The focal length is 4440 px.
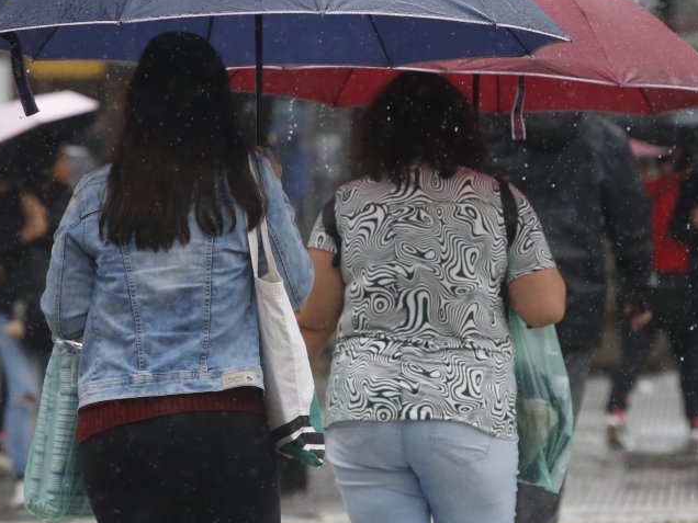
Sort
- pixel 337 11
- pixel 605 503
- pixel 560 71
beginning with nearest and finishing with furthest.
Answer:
pixel 337 11
pixel 560 71
pixel 605 503

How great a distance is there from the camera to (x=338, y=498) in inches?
822

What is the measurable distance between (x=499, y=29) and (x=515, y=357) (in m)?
0.82

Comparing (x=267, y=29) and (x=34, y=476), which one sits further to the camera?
(x=267, y=29)

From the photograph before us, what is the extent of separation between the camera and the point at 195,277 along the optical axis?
9.45 metres

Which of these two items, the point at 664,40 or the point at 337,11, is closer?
the point at 337,11

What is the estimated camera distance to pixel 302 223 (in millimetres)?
35654

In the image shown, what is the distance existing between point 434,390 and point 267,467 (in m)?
0.84

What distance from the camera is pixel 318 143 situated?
43461 millimetres

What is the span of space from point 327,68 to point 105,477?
389 cm

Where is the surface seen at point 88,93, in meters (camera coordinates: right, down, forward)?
(-3.46, -2.23, 59.09)

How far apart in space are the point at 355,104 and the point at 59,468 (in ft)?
14.0

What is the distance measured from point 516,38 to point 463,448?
4.54 feet

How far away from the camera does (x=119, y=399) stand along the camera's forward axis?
9281 mm

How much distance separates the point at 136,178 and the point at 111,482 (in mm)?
655

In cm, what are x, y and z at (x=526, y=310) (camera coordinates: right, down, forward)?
(43, 12, 1074)

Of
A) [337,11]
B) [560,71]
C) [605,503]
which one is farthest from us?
[605,503]

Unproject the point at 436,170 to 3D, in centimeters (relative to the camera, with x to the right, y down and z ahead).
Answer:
(21, -22, 1066)

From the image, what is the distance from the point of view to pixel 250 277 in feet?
31.6

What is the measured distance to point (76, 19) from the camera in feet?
31.0

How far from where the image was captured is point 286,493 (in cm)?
2087

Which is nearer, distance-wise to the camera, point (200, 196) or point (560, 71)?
point (200, 196)

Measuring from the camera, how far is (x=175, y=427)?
9.27 metres
